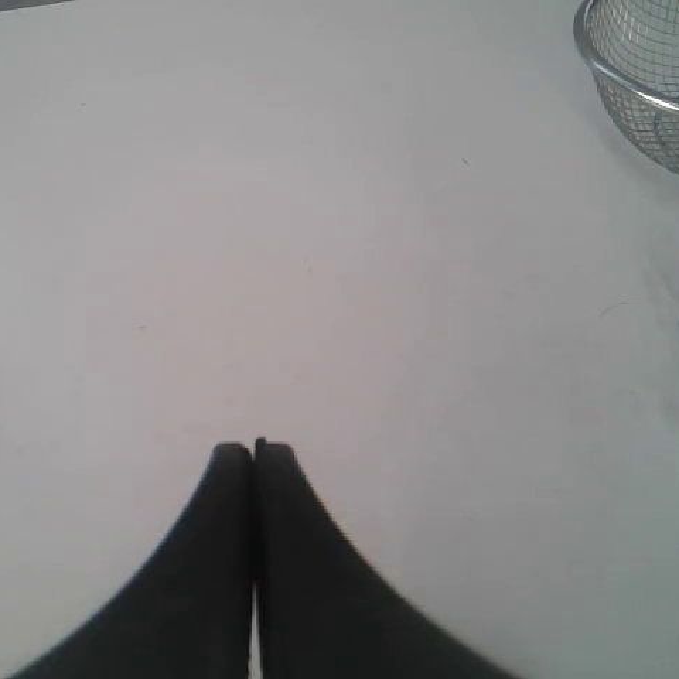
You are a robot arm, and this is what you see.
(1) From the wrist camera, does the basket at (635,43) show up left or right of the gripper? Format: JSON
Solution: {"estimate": "right"}
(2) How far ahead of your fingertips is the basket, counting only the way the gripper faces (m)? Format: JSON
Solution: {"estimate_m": 0.324}
